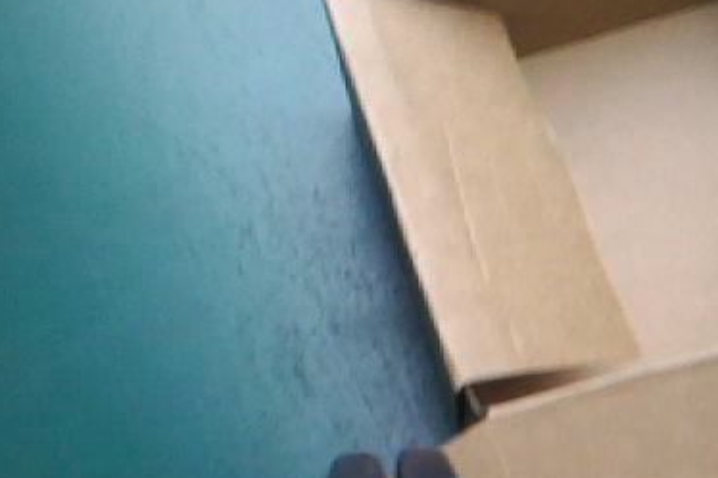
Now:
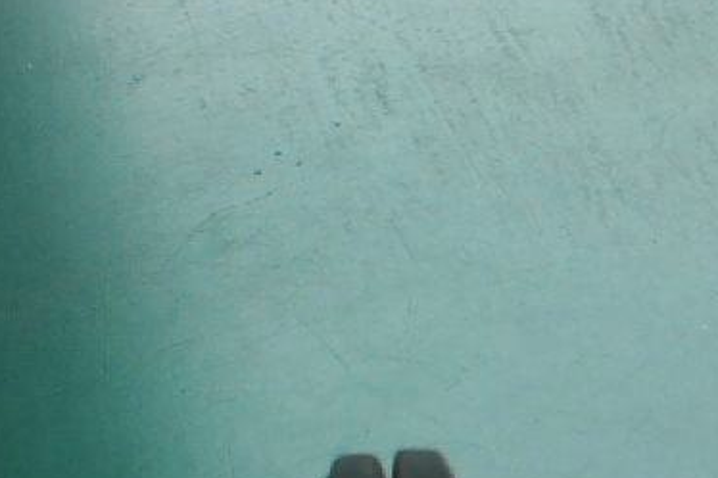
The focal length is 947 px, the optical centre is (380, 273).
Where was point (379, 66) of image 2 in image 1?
[294, 333]
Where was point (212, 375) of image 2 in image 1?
out of view
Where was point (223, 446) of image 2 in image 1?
out of view
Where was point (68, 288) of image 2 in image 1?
out of view
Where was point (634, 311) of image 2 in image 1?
out of view
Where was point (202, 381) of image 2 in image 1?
out of view
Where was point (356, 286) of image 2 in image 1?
out of view
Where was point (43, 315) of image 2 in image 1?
out of view
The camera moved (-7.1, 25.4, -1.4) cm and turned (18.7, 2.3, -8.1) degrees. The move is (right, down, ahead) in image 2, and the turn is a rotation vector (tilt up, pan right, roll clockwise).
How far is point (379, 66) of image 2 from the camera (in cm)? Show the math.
Match in image 1: (294, 333)
Lens distortion: small
With the camera's turn undone = (294, 333) rotated by (-18.7, -2.3, 8.1) degrees = (216, 645)
Shift in y = 645 - 66 = 579 px
Pixels from centre = 645 - 273 = 372 px
Depth = (focal length · move down - pixels from centre · move ahead) / shift = (947 · 25.4 - 372 · (-1.4)) / 579 = (24053.8 - (-520.8)) / 579 = 24574.6 / 579 = 42.4 cm
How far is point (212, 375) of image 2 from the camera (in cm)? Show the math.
Match in image 1: out of view, so can't triangulate
Estimated depth ≈ 32.1 cm
